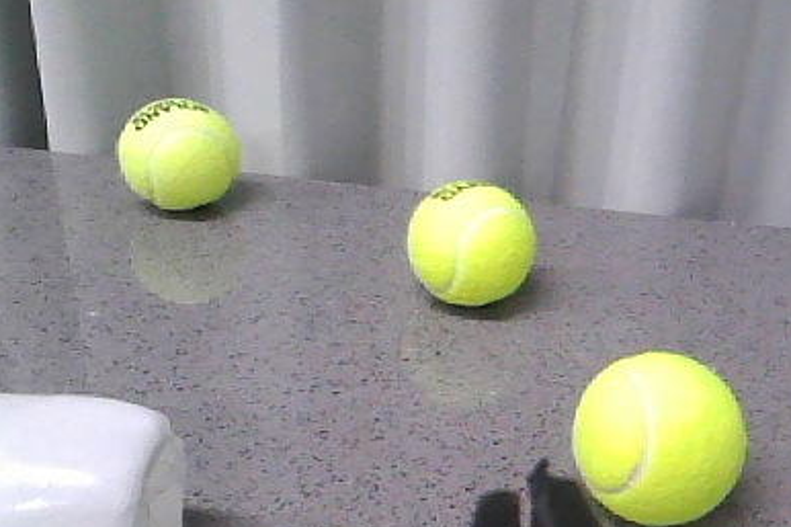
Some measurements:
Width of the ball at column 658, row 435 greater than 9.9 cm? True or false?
false
